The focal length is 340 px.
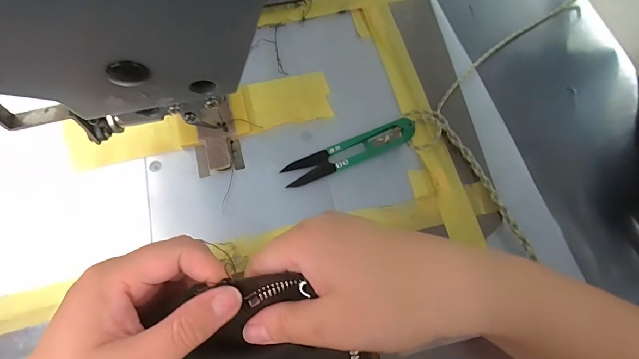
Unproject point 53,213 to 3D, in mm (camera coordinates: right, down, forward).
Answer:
(-190, 24, 246)

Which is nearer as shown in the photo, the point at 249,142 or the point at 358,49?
the point at 249,142

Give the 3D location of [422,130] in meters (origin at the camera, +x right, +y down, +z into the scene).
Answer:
(0.082, -0.039, 0.276)

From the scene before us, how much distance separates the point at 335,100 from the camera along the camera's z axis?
287mm

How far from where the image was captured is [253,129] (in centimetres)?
27.2

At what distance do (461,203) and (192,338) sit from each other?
0.652 feet

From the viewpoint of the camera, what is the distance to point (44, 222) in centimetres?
24.4

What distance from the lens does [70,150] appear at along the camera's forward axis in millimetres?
257

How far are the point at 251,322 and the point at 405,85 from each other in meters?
0.222

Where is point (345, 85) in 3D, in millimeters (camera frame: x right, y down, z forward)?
(22, -80, 293)

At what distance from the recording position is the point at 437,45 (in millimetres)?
311

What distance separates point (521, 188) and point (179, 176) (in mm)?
261

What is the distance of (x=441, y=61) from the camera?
12.01 inches

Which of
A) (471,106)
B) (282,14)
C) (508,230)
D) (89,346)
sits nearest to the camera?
(89,346)

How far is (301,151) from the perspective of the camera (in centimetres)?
26.9

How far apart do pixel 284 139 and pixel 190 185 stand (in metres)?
0.078

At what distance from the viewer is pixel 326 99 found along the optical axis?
0.287 metres

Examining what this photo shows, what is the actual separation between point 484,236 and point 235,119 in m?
0.206

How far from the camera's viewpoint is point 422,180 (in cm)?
26.3

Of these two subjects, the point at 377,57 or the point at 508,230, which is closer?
the point at 508,230

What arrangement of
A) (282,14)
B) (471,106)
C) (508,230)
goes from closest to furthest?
(508,230) < (471,106) < (282,14)

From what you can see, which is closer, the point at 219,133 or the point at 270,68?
the point at 219,133

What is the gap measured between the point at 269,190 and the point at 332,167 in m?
0.050
